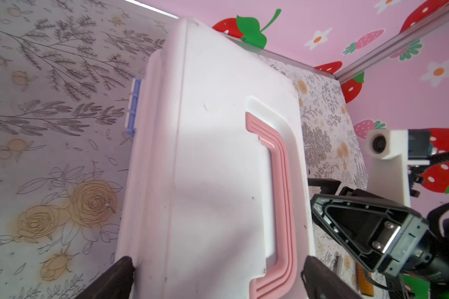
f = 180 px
offset to the pink handle, gripper frame ... 1.4 inches right, 1.8 inches down and 0.7 inches forward.
